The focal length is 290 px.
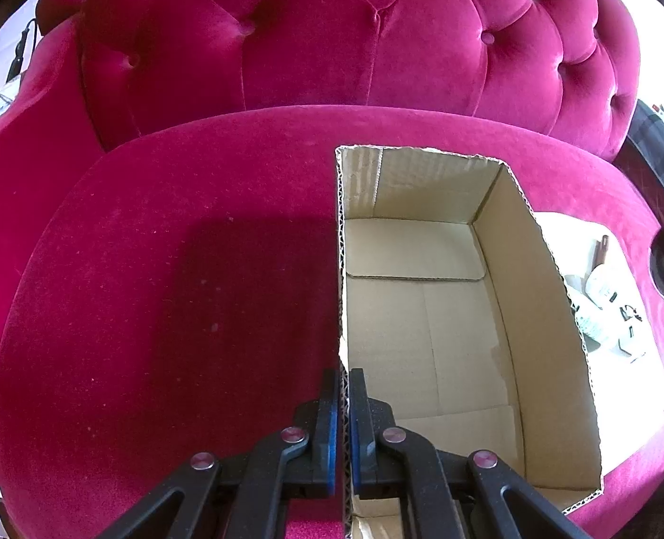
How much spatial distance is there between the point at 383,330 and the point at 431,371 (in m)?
0.043

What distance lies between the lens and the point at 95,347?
19.0 centimetres

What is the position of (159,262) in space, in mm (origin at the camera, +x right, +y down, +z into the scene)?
(-161, -10, 237)

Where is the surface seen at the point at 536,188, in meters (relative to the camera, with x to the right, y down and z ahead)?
(0.267, -0.115, 0.303)

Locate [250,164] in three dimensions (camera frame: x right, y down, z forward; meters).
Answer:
(-0.093, -0.123, 0.311)

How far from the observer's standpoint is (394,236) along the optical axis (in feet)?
0.734

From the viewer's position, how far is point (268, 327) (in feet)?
0.666

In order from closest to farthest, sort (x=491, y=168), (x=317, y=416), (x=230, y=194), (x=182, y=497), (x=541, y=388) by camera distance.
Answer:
(x=182, y=497) → (x=317, y=416) → (x=541, y=388) → (x=491, y=168) → (x=230, y=194)

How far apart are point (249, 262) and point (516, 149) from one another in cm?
41.5

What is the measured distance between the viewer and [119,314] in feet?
0.682

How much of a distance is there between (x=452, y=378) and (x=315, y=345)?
0.096 meters

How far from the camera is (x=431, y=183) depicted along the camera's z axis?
0.199 metres

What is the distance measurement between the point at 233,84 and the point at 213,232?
0.204 metres

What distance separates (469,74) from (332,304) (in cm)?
44.8

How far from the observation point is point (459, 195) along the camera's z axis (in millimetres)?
206

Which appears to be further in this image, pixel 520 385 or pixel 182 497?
pixel 520 385

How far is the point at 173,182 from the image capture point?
0.990 ft

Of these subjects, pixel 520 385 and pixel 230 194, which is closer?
pixel 520 385

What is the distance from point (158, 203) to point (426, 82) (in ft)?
1.414

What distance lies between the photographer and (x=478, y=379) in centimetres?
16.7

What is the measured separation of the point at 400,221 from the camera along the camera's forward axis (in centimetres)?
23.0

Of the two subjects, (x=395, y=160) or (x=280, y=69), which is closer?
(x=395, y=160)

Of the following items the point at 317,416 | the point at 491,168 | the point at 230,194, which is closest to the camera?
the point at 317,416
